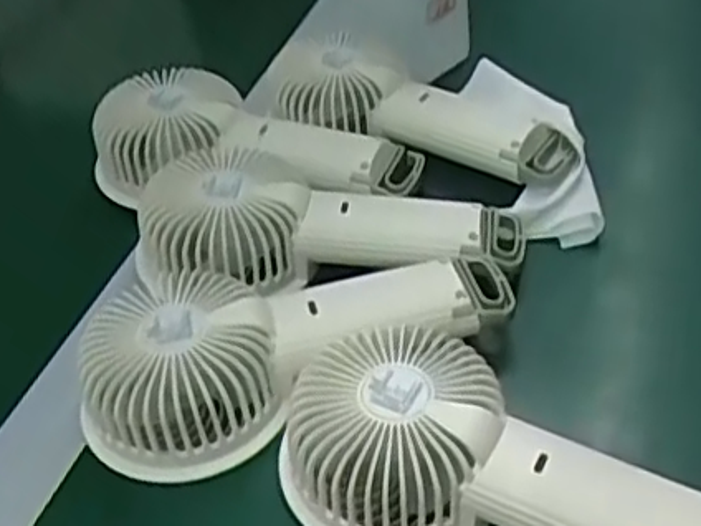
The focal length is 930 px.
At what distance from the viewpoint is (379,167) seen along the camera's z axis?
46.7cm

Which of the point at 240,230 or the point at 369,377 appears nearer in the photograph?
the point at 369,377

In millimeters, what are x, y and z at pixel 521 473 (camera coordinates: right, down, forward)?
(59, 73, 320)

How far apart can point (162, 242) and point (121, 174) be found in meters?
0.090

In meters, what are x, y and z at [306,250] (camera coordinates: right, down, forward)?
(-0.020, -0.006, 0.437)

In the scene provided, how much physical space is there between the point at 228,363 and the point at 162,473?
5.0 cm

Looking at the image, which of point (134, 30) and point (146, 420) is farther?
point (134, 30)

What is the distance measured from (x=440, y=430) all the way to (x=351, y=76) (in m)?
0.240

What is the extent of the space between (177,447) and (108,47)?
1.147 meters

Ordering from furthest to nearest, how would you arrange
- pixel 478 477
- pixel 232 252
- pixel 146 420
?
pixel 232 252 > pixel 146 420 > pixel 478 477

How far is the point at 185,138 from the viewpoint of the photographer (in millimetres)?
489

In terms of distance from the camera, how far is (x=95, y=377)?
36.7 centimetres

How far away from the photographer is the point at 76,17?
4.527 ft

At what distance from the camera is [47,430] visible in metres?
0.389

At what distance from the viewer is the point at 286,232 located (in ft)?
1.410

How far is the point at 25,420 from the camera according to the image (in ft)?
1.288

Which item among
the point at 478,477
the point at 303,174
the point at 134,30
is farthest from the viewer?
the point at 134,30

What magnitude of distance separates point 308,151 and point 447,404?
19.5 centimetres

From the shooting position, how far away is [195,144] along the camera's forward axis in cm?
48.7

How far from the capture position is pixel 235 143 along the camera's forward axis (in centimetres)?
48.9

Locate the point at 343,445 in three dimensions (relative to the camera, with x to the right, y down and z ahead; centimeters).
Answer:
(-0.3, 6.5, 33.4)

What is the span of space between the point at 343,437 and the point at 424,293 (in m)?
0.089

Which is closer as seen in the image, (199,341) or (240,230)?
(199,341)
